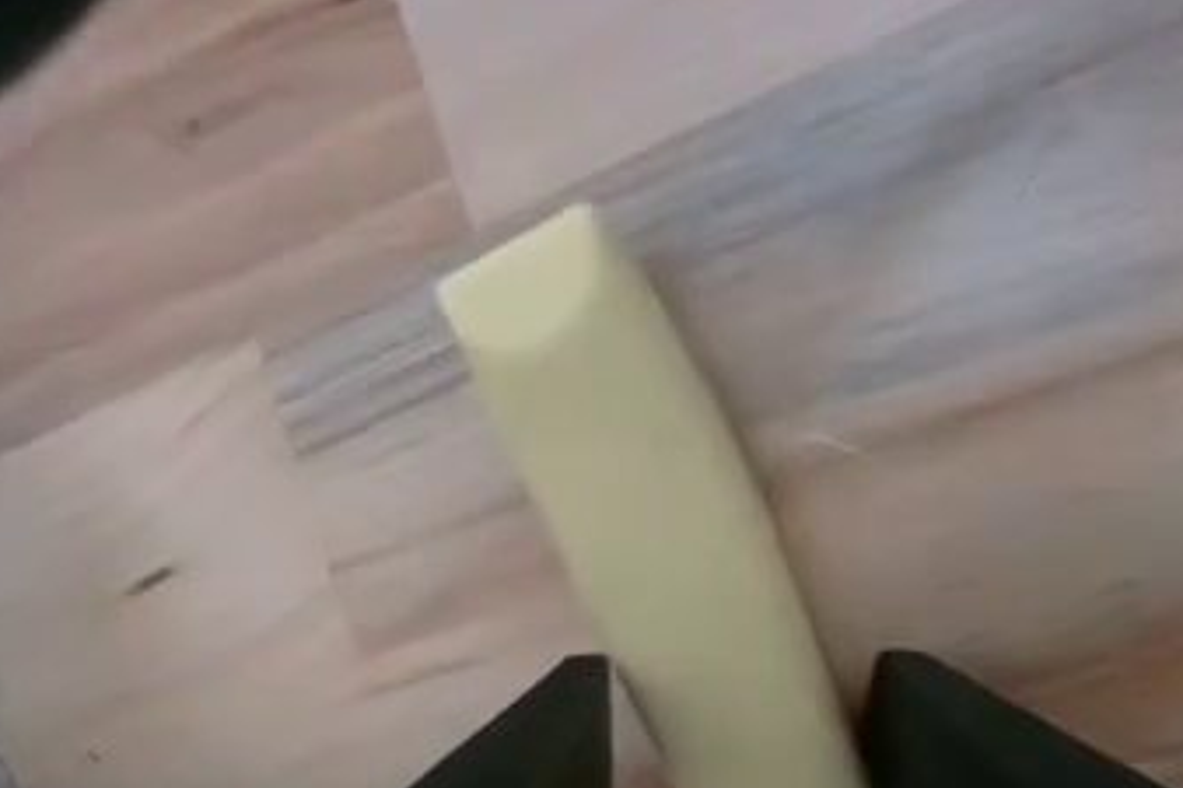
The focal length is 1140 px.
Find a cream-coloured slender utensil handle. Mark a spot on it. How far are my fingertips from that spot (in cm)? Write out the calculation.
Where the fingertips would meet: at (760, 708), depth: about 11.0 cm
Cream-coloured slender utensil handle: at (666, 534), depth: about 10.7 cm
Ahead = object depth - fingertip depth = 10.7 - 11.0 = -0.3 cm
Right of the fingertips: about -0.9 cm
Down from the fingertips: about -1.7 cm
Straight-line distance = sqrt(ahead^2 + right^2 + down^2) = sqrt((-0.3)^2 + (-0.9)^2 + (-1.7)^2) = 1.9 cm
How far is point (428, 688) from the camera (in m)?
0.119
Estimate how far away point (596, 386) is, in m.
0.107
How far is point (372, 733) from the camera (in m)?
0.121
